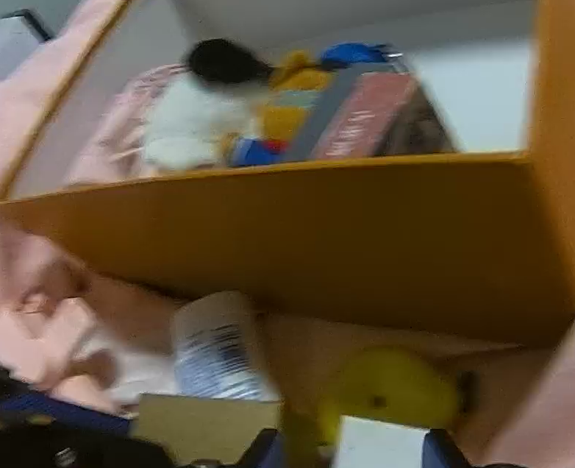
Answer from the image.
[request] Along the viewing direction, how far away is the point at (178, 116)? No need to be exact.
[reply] 28 centimeters.
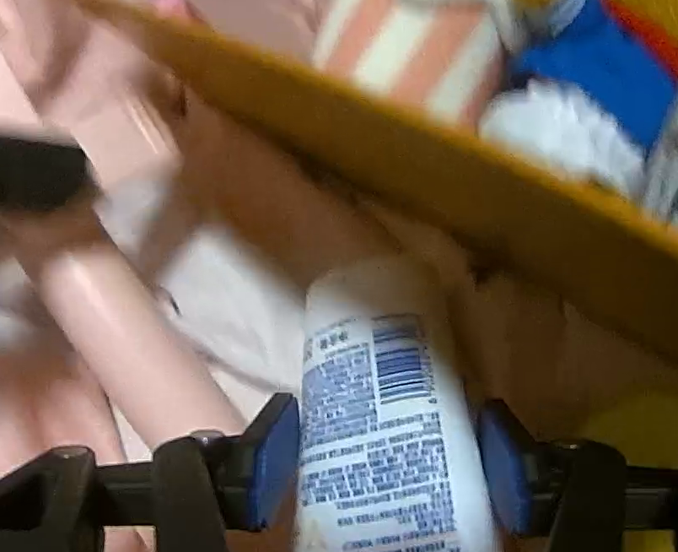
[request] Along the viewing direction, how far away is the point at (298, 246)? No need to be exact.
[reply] 21 centimeters.
